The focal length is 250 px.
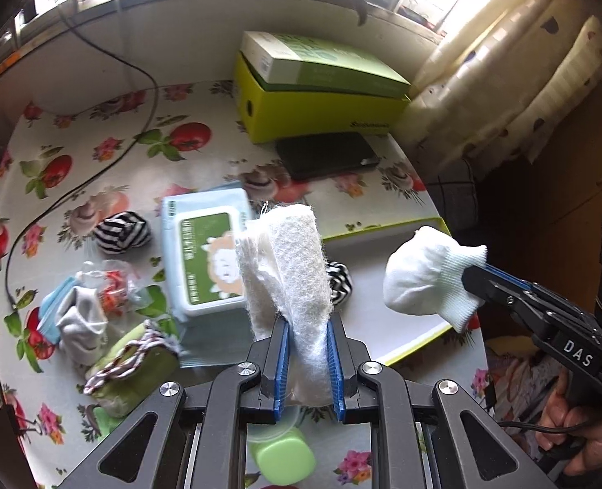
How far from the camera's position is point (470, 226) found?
72.5 centimetres

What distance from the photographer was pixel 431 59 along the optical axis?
351mm

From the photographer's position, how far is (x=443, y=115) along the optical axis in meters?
0.378

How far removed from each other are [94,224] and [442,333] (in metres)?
0.464

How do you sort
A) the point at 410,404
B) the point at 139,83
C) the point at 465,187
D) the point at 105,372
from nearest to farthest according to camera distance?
the point at 410,404 → the point at 105,372 → the point at 139,83 → the point at 465,187

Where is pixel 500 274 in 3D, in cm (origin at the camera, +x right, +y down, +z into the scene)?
(13.2, 1.8, 12.7)

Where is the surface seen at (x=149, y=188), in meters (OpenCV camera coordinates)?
(-0.199, -0.075, 0.281)

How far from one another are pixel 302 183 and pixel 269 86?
0.142 metres

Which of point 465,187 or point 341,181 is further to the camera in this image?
point 465,187

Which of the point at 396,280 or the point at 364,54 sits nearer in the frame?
the point at 396,280

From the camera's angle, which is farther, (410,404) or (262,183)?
(262,183)

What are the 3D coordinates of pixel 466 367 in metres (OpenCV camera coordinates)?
(0.257, 0.188, 0.291)

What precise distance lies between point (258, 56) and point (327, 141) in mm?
176

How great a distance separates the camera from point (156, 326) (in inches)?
7.82

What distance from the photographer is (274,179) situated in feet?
1.094

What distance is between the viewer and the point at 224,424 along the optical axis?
0.052 m

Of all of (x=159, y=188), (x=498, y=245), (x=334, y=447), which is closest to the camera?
(x=334, y=447)

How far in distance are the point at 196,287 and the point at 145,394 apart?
0.130 meters

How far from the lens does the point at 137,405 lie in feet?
0.558

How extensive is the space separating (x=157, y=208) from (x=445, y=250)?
306 mm

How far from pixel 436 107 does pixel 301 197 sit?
1.050ft

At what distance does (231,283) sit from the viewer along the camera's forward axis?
0.649 ft

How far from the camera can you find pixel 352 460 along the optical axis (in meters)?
0.208
